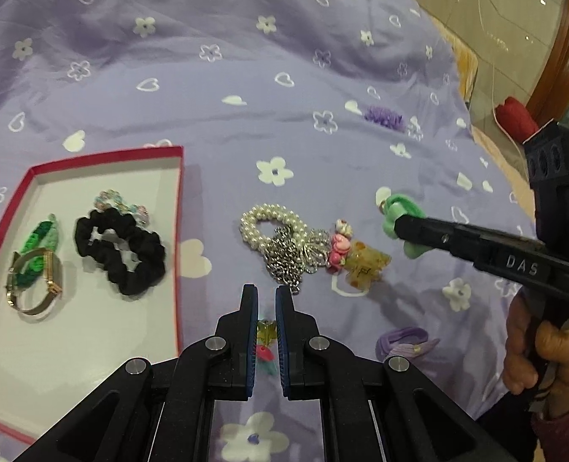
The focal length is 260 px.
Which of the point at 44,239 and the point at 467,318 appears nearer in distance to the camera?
the point at 44,239

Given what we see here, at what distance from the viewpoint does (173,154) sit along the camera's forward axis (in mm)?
252

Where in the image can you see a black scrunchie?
(121,249)

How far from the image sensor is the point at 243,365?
0.074m

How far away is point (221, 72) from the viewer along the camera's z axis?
1.246 ft

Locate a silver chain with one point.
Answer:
(286, 258)

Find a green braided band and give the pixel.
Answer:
(39,241)

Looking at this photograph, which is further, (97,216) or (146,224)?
(146,224)

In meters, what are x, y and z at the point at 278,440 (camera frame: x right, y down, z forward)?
(-0.001, 0.129, 0.122)

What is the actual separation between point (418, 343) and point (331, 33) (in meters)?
0.585

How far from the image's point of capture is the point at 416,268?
25.0 cm

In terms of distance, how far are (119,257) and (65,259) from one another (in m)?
0.068

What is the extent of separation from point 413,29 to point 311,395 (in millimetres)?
836

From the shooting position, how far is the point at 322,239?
9.52 inches

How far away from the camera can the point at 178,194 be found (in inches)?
8.30

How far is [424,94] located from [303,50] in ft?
1.244

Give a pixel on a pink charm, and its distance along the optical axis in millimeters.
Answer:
(338, 249), 234 millimeters

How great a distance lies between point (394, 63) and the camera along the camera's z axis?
0.524 m

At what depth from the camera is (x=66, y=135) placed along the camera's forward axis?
0.253 metres

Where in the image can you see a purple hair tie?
(404, 340)

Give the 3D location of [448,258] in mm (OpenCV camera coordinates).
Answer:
(199, 33, 270)

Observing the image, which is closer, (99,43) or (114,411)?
(114,411)

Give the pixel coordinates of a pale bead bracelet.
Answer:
(121,203)
